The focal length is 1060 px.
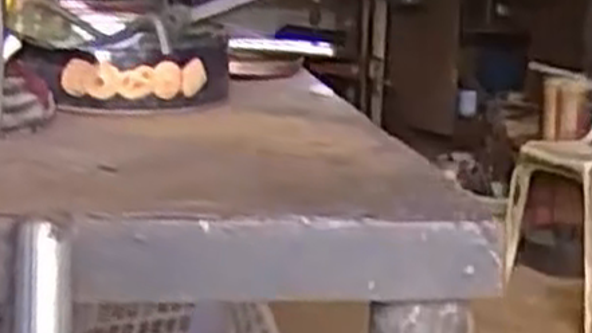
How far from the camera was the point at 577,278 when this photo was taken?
106.97 inches

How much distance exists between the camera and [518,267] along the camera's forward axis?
112.78 inches

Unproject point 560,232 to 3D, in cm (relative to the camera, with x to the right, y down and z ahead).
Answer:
(69.3, 17.4, 279.8)

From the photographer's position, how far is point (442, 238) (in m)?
0.467

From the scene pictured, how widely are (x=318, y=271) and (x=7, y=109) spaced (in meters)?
0.219

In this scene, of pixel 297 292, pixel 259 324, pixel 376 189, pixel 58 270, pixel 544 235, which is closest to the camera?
pixel 58 270

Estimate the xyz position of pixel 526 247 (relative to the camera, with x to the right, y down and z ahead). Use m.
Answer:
(0.615, 0.216, 2.846)

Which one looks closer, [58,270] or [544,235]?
[58,270]

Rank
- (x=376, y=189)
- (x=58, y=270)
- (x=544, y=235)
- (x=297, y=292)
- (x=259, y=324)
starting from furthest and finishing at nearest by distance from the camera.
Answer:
(x=544, y=235) > (x=259, y=324) > (x=376, y=189) > (x=297, y=292) > (x=58, y=270)

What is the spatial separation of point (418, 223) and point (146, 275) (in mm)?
119

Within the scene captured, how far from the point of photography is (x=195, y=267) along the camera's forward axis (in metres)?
0.450

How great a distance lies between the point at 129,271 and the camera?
45.3 centimetres

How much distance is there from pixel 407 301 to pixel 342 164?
0.117 meters

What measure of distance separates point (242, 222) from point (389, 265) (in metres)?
0.068

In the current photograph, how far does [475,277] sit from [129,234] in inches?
6.06

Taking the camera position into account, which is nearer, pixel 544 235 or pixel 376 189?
pixel 376 189

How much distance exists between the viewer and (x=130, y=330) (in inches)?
42.01

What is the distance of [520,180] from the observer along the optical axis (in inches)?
99.85

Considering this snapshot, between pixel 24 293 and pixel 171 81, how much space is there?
0.289 metres

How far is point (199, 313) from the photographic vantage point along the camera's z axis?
106.6 centimetres

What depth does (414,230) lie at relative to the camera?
46.4 centimetres

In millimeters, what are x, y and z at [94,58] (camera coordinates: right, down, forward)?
(-127, -68, 667)

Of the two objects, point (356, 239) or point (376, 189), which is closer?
point (356, 239)
